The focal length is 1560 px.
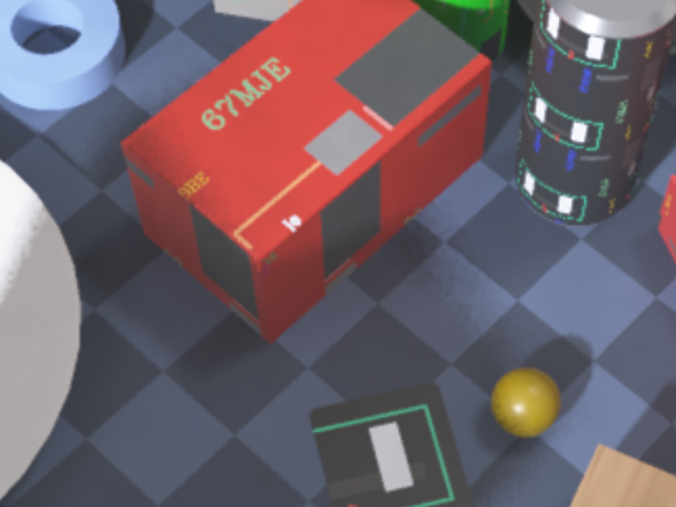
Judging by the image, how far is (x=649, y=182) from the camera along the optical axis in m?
0.68

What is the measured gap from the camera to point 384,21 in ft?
2.10

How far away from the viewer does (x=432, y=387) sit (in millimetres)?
630

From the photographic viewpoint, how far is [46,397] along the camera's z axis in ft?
2.01

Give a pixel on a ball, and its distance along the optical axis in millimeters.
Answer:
(526,401), 598 millimeters

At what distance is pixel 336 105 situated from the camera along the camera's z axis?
621 mm

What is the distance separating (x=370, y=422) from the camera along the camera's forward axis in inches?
24.52

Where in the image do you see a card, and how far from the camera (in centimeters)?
[399, 495], 60.6 centimeters
